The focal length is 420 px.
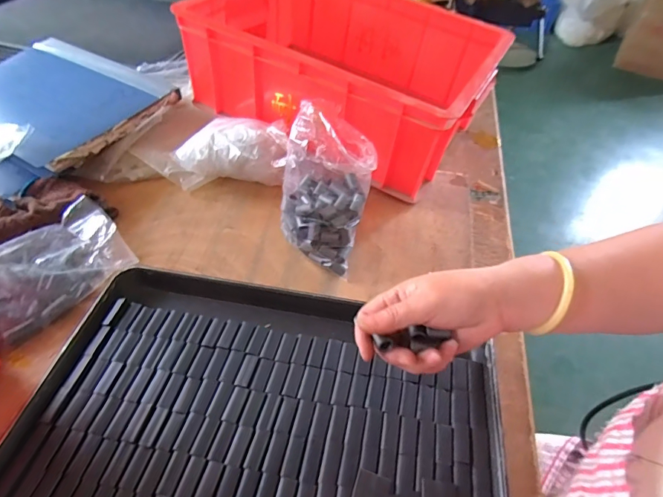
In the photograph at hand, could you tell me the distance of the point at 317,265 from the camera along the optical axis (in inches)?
19.33

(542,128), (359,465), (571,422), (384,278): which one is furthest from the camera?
(542,128)

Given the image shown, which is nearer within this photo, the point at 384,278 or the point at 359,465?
the point at 359,465

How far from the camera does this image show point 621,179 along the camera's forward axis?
1.984 meters

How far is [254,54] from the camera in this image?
53.1cm

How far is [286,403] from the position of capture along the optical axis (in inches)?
14.53

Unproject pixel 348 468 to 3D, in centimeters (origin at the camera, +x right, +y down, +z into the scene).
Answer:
(1.4, 17.5, 33.3)

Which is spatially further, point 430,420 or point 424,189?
point 424,189

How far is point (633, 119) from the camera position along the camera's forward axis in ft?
7.645

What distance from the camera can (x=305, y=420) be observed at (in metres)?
0.360

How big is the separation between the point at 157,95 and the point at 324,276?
389 millimetres

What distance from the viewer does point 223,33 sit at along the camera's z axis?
532 millimetres

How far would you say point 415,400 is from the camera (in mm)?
375

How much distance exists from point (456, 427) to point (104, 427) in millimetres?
297

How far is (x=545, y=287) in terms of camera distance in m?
0.321

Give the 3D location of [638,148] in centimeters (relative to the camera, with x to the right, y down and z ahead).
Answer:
(155.9, -50.5, 212.8)

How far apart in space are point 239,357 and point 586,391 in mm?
1041

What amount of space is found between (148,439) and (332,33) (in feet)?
2.265

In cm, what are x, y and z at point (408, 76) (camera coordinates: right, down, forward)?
(13.5, -30.2, 74.2)

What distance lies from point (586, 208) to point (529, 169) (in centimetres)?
28.7

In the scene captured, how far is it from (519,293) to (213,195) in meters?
0.410

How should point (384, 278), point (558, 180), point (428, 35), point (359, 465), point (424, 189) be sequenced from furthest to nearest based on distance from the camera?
point (558, 180) → point (428, 35) → point (424, 189) → point (384, 278) → point (359, 465)
